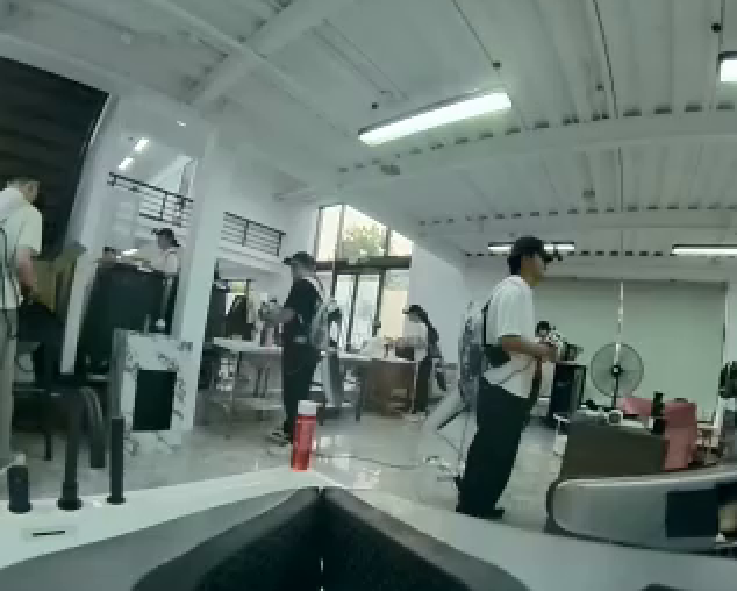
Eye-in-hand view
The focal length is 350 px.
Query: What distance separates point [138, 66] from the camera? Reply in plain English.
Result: In this image, the depth of point [138, 66] is roughly 8.4 feet.
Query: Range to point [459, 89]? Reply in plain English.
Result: Point [459, 89] appears at a camera distance of 9.9 feet.
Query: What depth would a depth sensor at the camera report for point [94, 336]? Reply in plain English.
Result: Looking through the camera, point [94, 336] is about 8.7 feet away.
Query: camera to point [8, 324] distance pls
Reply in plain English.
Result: The scene depth at point [8, 324] is 4.5 feet.
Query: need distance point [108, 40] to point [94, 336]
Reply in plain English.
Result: Going straight from point [108, 40] to point [94, 336] covers 9.0 feet.
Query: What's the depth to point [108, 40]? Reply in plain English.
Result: In camera coordinates, point [108, 40] has a depth of 7.5 feet.
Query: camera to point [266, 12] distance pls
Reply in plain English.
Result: The photo places point [266, 12] at a depth of 7.3 feet.
